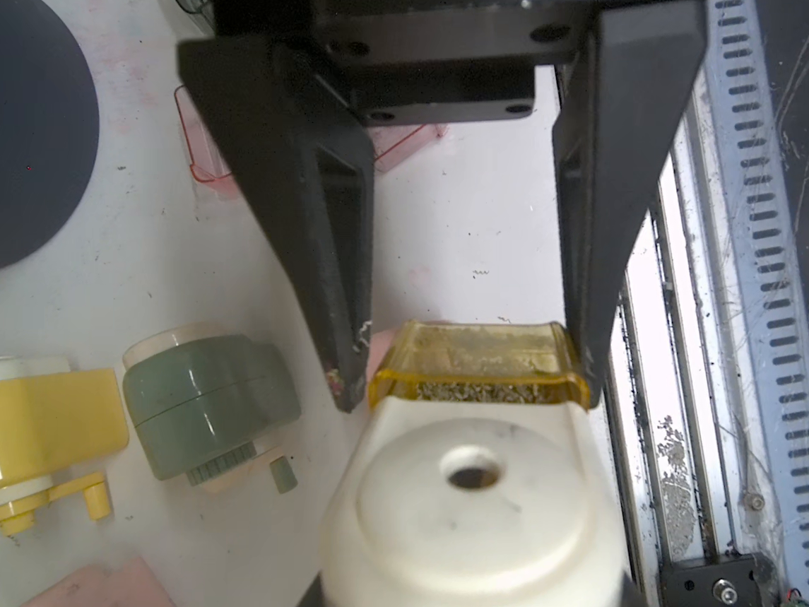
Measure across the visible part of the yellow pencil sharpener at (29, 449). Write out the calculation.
Physical size ≈ 7.7 cm
Endpoints: (13, 357), (39, 507)
Apparent size = sqrt((39 - 13)^2 + (507 - 357)^2) = 152 px
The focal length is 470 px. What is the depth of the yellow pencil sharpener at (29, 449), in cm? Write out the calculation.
Distance = focal length * physical size / apparent size = 470 * 7.7 / 152 = 23.8 cm
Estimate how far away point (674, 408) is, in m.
0.30
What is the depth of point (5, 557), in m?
0.31
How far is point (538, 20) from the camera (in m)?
0.09
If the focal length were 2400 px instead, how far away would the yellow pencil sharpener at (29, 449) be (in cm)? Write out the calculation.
Distance = focal length * physical size / apparent size = 2400 * 7.7 / 152 = 121.6 cm
